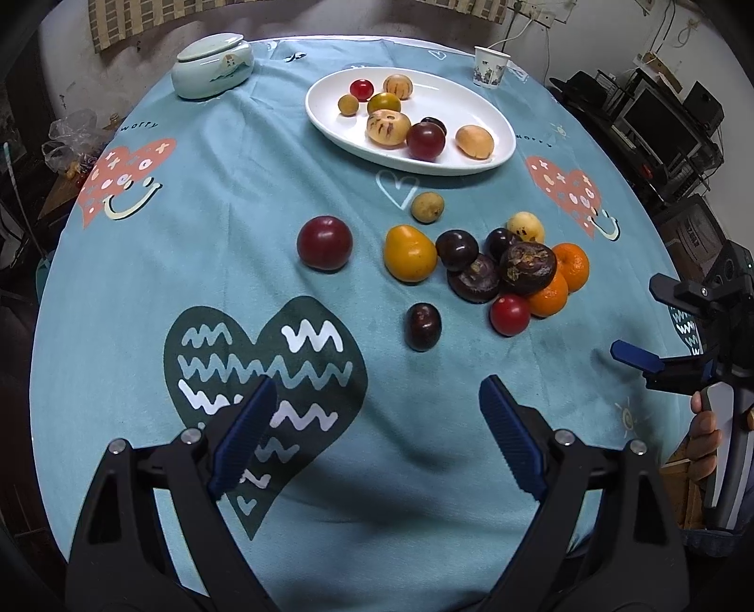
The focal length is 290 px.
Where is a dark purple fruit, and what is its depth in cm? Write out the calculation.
Location: (456, 247)
Opposite edges: (447, 231), (467, 266)
Apparent size = sqrt((467 - 447)^2 + (266 - 231)^2) = 40 px
Physical size ≈ 2.8 cm
Distance from the camera = focal length * physical size / apparent size = 290 * 2.8 / 40 = 20.3 cm
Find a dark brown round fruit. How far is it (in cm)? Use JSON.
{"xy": [477, 283], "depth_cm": 20.5}
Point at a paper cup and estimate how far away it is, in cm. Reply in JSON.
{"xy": [490, 62], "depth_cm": 37.2}
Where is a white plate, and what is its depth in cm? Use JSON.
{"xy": [436, 96], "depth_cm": 33.9}
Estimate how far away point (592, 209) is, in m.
0.312
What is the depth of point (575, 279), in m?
0.211
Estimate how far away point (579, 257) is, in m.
0.210
